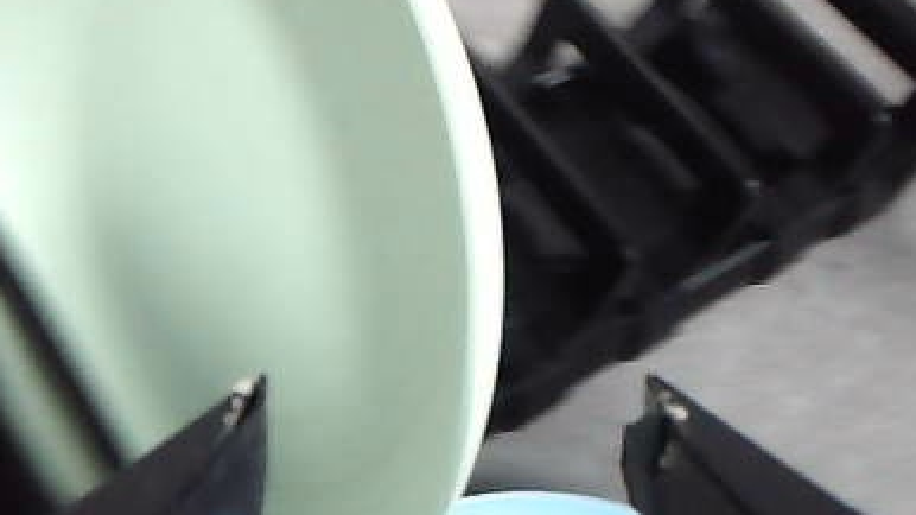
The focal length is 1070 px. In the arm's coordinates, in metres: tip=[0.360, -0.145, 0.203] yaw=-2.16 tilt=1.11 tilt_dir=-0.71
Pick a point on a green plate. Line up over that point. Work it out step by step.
Green plate: at (176, 105)
Where the gripper would land: below the image
Error right in the image ≈ -0.052 m
Error up in the image ≈ 0.126 m
Image right, in the arm's axes = (cos(yaw), sin(yaw)) = (cos(-2.16), sin(-2.16)) = (-0.556, -0.831)
Image up, in the arm's axes = (-sin(yaw), cos(yaw)) = (0.831, -0.556)
Move = error right × image right + error up × image up = -0.052 × (-0.556, -0.831) + 0.126 × (0.831, -0.556) = (0.134, -0.027) m
New position = tip + move = (0.360, -0.145) + (0.134, -0.027) = (0.494, -0.172) m
Length of the move = √(0.134² + (-0.027)²) = 0.137 m
Lined up before moving (within 0.02 m)? 0.137 ≥ 0.02, so no
